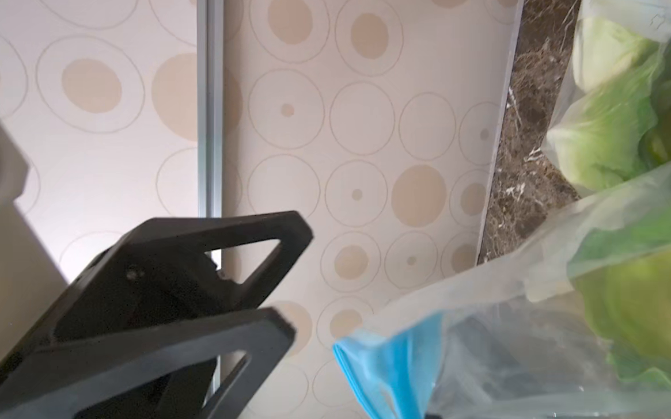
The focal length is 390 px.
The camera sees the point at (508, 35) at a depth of 24.2 in.
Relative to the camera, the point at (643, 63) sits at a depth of 10.3 in.
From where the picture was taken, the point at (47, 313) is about 6.7 in away.
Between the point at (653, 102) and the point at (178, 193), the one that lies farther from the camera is the point at (178, 193).
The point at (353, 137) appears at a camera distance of 24.1 in.
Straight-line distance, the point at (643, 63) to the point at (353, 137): 16.0 in.
